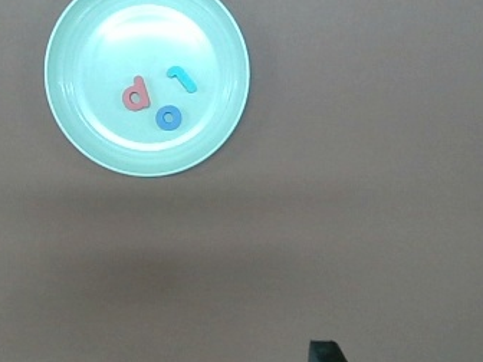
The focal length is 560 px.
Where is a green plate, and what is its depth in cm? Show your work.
Location: (145, 55)
Endpoints: (74, 0), (219, 145)
Size in pixels = sqrt((219 - 74)**2 + (145 - 0)**2) = 205 px
Real size ~ 19.6 cm
Depth = focal length * real size / size in pixels = 560 * 19.6 / 205 = 53.5 cm
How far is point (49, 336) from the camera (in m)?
0.59
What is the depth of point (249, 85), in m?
0.56
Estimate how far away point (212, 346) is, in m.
0.59
